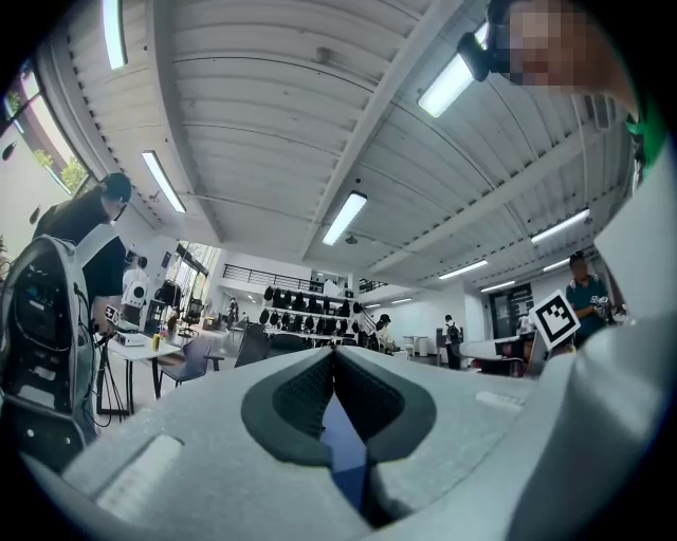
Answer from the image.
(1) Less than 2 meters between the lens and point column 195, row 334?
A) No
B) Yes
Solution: A
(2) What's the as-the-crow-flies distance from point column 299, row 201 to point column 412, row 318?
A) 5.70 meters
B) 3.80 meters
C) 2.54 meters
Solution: A
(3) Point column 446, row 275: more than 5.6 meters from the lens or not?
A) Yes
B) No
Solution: B
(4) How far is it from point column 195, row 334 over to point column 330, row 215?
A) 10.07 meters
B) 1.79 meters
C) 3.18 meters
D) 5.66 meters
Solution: D
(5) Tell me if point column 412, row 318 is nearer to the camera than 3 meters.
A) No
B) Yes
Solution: A
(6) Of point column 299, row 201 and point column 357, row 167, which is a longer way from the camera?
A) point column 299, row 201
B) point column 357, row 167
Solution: A
